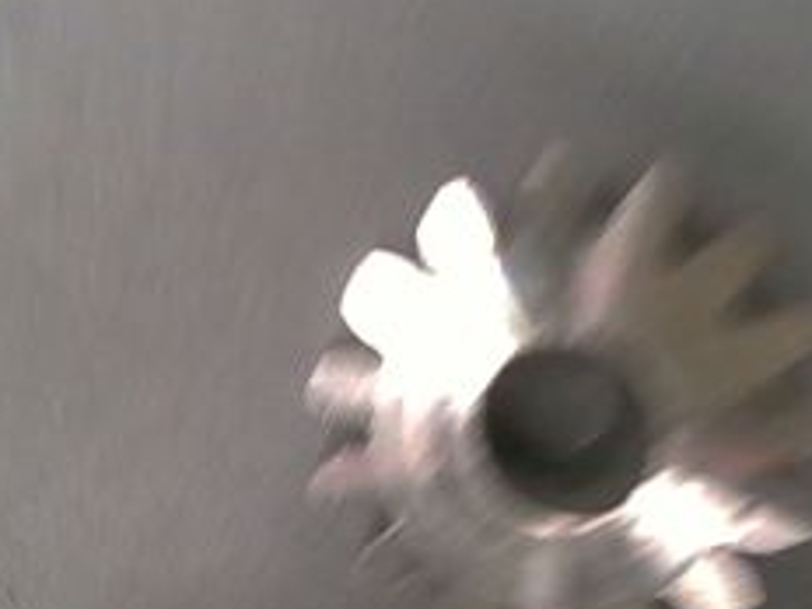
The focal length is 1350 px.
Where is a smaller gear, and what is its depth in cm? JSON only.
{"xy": [540, 488], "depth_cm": 12.6}
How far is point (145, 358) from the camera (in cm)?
12.9
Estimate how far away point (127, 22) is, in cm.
12.1
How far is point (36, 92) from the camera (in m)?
0.122
